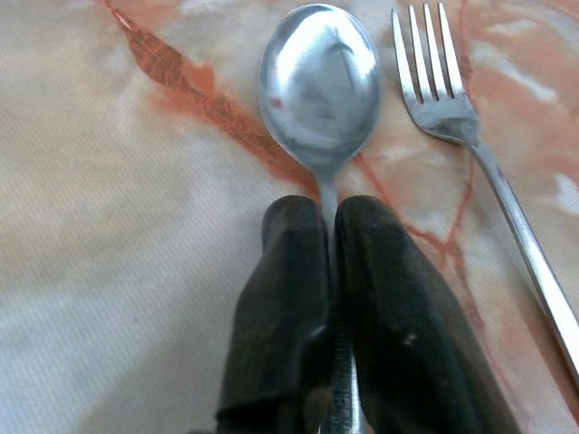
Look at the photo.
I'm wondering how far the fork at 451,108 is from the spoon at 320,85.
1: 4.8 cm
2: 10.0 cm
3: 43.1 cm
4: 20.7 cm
1
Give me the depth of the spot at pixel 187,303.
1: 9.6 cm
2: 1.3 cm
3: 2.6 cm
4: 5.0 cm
1
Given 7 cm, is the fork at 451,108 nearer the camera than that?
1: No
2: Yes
1
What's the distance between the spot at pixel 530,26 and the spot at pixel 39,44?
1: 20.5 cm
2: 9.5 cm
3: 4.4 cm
1
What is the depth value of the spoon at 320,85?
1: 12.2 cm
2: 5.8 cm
1
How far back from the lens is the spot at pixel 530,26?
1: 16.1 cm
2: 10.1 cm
1
